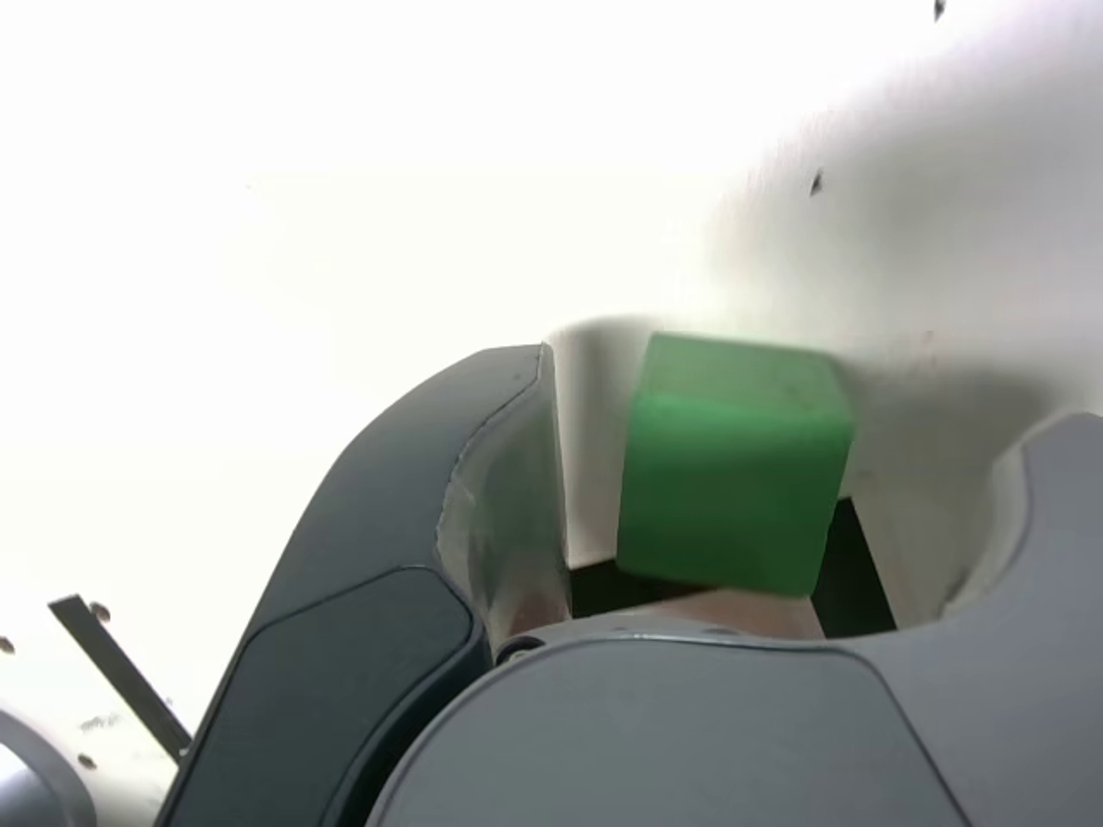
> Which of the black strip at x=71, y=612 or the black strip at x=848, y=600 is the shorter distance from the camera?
The black strip at x=848, y=600.
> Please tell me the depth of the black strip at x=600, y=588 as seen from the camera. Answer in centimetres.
Approximately 19.3 cm.
